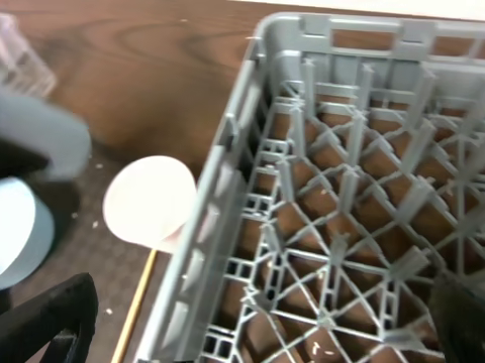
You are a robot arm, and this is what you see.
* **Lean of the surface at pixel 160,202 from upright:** 84°
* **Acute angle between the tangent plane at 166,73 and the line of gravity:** 90°
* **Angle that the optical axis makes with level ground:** 61°
